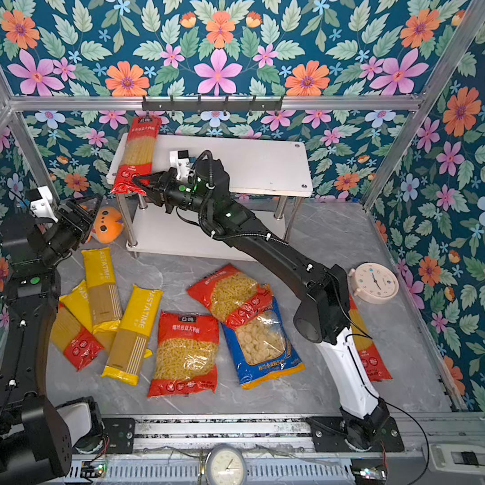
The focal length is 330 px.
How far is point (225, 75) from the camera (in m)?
0.90
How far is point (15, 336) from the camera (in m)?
0.48
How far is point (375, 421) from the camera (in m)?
0.65
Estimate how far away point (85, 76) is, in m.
0.90
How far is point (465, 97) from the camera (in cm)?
82.2
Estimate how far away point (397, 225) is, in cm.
110.3
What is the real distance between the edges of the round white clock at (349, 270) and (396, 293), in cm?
14.0
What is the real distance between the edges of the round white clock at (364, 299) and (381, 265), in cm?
13.6
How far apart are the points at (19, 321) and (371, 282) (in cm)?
93.2
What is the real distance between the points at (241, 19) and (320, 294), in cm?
66.9
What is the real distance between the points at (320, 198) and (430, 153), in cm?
38.0
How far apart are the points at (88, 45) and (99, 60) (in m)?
0.04
